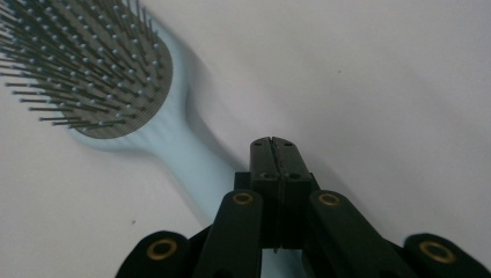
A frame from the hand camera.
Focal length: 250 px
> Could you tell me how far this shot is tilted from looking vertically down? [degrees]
16
